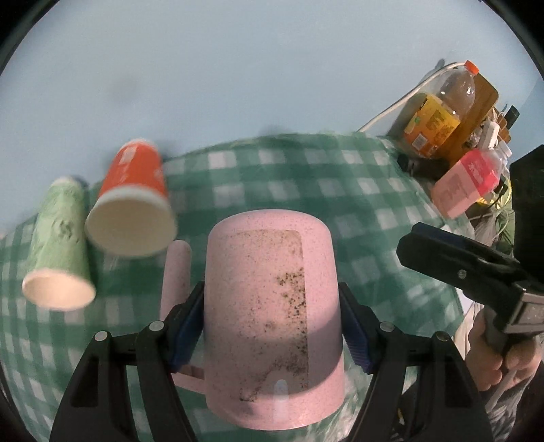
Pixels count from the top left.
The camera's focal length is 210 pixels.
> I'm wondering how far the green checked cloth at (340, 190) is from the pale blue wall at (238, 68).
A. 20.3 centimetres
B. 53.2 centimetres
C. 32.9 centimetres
A
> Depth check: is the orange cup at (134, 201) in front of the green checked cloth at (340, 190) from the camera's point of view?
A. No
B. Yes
B
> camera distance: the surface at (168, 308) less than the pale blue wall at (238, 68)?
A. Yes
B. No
A
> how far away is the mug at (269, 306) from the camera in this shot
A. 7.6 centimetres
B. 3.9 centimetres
A
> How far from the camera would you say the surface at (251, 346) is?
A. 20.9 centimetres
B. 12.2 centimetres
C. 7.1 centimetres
C
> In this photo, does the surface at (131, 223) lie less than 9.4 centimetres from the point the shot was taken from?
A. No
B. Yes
A
